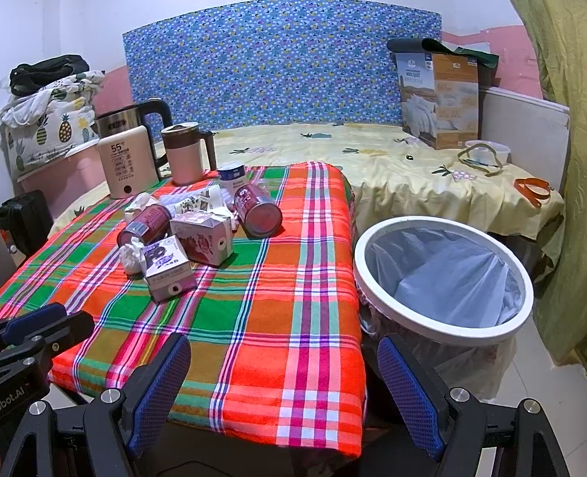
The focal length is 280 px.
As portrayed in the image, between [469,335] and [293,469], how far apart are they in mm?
522

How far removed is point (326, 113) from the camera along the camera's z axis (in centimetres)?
155.9

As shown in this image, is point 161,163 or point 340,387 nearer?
point 340,387

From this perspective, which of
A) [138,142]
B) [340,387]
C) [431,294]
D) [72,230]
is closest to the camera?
[340,387]

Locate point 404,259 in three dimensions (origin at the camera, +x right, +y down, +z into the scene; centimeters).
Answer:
(17.4, 3.0, 42.0)

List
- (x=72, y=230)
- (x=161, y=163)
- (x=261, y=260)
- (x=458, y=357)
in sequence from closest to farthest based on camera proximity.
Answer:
(x=458, y=357) → (x=261, y=260) → (x=72, y=230) → (x=161, y=163)

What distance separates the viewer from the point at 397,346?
0.098m

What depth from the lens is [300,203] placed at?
467 mm

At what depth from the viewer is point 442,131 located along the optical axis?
1.193 m

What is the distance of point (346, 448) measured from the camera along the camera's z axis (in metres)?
0.150

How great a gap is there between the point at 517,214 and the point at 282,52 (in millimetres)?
1414

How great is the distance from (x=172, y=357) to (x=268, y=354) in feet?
0.458

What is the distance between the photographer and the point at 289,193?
0.511 meters

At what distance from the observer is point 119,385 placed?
18.3cm

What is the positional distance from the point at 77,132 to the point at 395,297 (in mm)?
1408

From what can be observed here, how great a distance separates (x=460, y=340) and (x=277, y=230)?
0.867ft

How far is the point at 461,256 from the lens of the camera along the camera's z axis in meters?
0.384

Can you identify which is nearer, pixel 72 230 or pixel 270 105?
pixel 72 230

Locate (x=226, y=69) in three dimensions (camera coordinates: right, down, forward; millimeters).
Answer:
(-372, -994, 1407)

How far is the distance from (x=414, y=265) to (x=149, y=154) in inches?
24.65

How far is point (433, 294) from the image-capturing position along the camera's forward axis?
41.1 centimetres

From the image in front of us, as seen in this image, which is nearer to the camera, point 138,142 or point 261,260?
point 261,260

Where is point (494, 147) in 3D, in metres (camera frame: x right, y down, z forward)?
(0.933, -0.446, 1.023)
